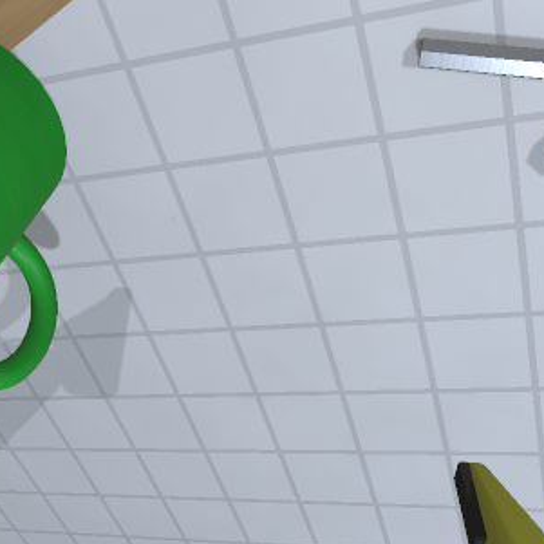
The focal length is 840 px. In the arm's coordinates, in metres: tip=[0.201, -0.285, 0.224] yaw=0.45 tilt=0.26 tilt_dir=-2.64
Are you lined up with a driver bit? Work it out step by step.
Driver bit: pixel (492, 58)
Spot straight below the gripper: (348, 34)
Error right in the picture ≈ 0.042 m
Error up in the picture ≈ 0.001 m
Picture right, in the arm's axes = (cos(yaw), sin(yaw)) = (cos(0.45), sin(0.45)) = (0.900, 0.435)
Picture up, in the arm's axes = (-sin(yaw), cos(yaw)) = (-0.435, 0.900)
Move = error right × picture right + error up × picture up = 0.042 × (0.900, 0.435) + 0.001 × (-0.435, 0.900) = (0.037, 0.019) m
New position = tip + move = (0.201, -0.285) + (0.037, 0.019) = (0.238, -0.266) m
Length of the move = √(0.037² + 0.019²) = 0.042 m
Lined up (within 0.02 m)? 0.042 ≥ 0.02, so no
